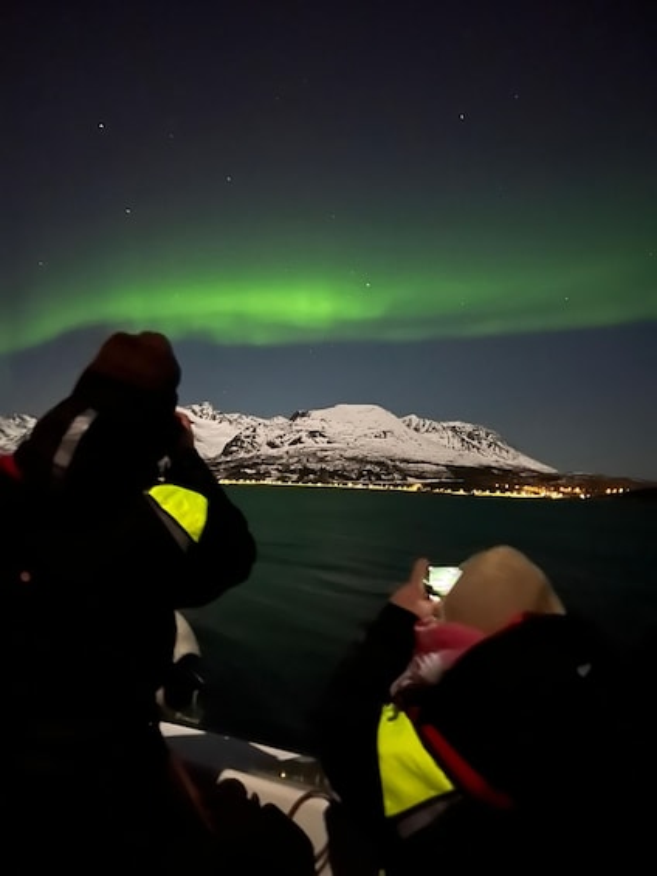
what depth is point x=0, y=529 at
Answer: about 2.17 metres
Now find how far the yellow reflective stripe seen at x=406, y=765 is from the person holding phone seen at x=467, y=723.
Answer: about 0.17 metres
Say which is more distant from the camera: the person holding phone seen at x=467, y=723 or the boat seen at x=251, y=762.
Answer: the boat
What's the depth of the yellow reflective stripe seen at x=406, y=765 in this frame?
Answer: about 2.02 metres
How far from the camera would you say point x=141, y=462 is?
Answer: about 2.27 metres
